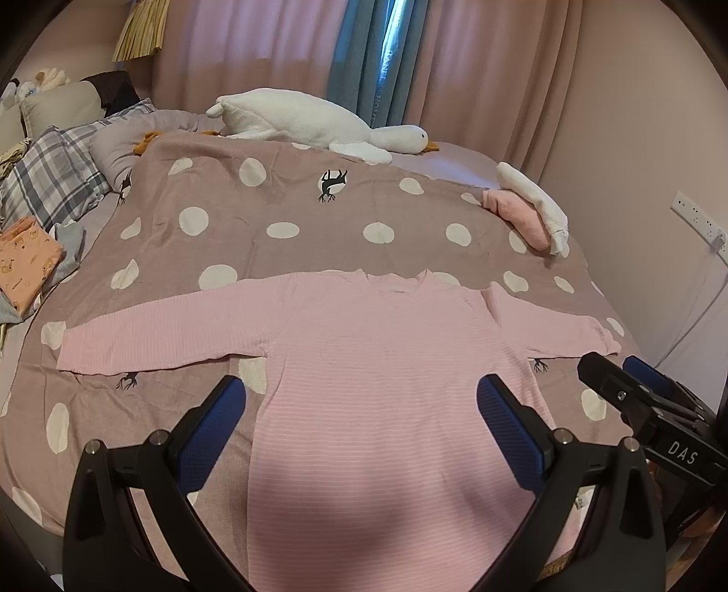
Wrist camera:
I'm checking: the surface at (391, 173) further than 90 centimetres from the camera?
No

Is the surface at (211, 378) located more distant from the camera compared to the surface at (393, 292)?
No

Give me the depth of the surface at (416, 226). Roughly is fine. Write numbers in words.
Sixty-two centimetres

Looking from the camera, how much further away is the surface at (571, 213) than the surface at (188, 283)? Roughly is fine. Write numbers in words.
Seventy-nine centimetres

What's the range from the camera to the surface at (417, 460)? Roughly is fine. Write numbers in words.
Twenty-six centimetres

